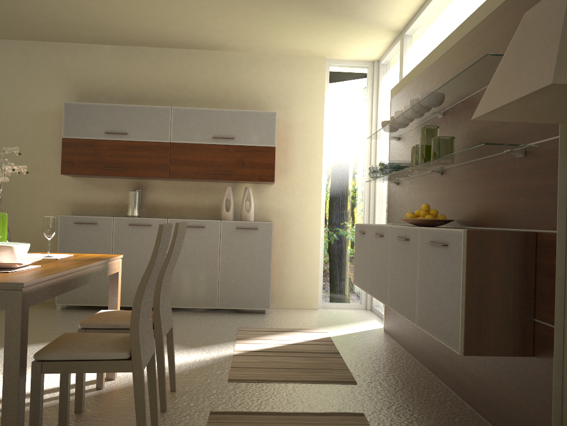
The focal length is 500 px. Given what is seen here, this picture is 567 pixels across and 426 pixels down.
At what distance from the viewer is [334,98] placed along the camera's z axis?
6093mm

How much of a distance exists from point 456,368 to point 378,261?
0.97 meters

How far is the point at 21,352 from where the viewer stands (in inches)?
74.3

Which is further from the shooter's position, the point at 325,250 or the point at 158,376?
the point at 325,250

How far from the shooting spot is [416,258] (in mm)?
2938

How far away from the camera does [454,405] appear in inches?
116

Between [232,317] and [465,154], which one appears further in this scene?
[232,317]

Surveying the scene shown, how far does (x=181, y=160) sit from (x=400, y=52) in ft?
8.45

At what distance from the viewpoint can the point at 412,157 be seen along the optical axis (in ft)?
11.5

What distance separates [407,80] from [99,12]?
3.02 metres

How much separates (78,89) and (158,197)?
1.55 meters

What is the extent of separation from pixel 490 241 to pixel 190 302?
12.7ft

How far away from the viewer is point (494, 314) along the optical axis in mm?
2287

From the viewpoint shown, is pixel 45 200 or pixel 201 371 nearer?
pixel 201 371

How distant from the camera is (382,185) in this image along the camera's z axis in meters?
5.77

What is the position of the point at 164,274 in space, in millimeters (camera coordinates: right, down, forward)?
(-644, 330, 2723)

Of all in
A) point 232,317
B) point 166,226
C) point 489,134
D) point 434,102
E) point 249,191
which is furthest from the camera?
point 249,191

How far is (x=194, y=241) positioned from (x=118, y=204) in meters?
1.06

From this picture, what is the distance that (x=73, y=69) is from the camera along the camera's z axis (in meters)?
5.81

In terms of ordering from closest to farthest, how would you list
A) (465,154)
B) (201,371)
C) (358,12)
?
1. (465,154)
2. (201,371)
3. (358,12)

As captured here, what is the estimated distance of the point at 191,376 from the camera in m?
3.33

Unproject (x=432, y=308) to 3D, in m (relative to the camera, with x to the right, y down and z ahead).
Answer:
(0.78, 0.50, 2.64)

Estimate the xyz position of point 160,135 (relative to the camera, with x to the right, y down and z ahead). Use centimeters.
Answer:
(-134, -85, 552)
